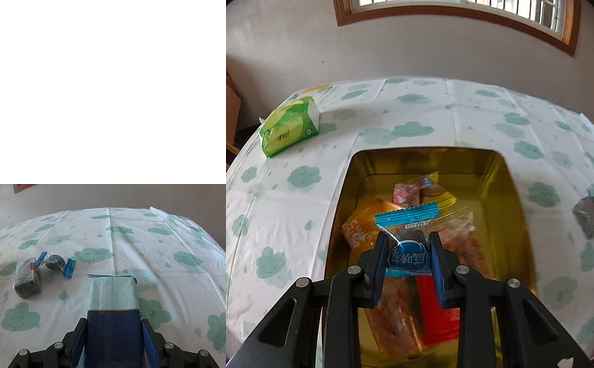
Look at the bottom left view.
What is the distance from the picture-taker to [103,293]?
131 mm

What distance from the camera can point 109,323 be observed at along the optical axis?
105 millimetres

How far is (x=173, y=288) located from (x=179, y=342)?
0.253ft

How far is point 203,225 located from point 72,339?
1516 millimetres

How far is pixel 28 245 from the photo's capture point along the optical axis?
0.253 m

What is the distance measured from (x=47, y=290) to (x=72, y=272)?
0.151 ft

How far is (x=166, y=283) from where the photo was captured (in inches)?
6.54

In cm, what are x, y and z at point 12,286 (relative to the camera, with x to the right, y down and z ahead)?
(-16.9, 1.2, 15.9)

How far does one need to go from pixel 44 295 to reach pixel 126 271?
4.80 inches

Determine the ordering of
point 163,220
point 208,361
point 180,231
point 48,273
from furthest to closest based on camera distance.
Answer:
point 163,220 > point 180,231 > point 48,273 > point 208,361

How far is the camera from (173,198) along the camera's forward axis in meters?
0.890

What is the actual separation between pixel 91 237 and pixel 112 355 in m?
0.234

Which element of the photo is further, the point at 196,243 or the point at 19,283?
the point at 196,243

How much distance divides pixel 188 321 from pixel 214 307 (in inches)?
2.43

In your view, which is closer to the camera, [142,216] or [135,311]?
[135,311]

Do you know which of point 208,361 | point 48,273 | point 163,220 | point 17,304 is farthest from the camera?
point 163,220

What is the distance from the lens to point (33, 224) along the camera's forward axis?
0.379 m

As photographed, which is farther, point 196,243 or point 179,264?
point 196,243

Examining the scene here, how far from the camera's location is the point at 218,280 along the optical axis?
6.90 inches

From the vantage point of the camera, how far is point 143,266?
0.623 feet

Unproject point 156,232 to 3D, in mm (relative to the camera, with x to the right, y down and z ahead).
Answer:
(110, -113, 291)

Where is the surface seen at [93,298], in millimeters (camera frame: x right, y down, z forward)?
(-20, 23, 127)

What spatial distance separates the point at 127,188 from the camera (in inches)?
34.44
